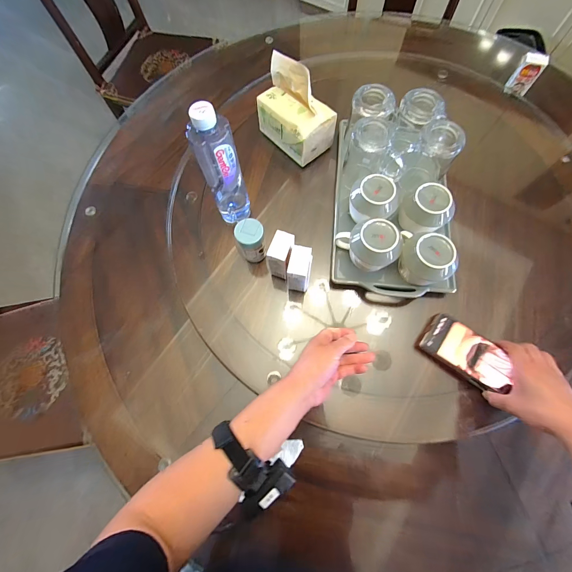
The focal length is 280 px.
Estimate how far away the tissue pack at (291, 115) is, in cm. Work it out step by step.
Endpoints: (273, 50), (302, 167)
Physical size ~ 24.4 cm
Apparent size = sqrt((302 - 273)**2 + (167 - 50)**2) = 121 px
Depth = focal length * physical size / apparent size = 280 * 24.4 / 121 = 56.5 cm
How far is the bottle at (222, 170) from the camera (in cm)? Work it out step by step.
Endpoints: (195, 102), (246, 218)
Physical size ~ 21.3 cm
Apparent size = sqrt((246 - 195)**2 + (218 - 102)**2) = 127 px
Depth = focal length * physical size / apparent size = 280 * 21.3 / 127 = 47.0 cm
